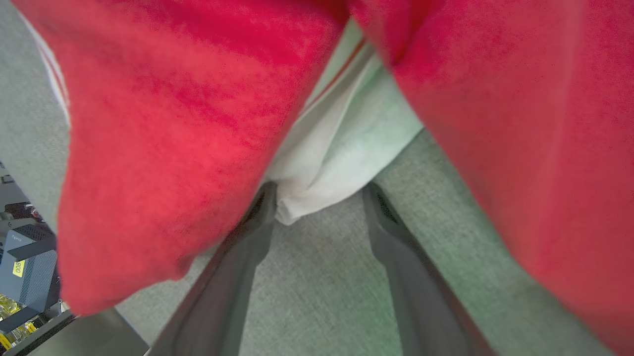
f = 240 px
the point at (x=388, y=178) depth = 4 inches
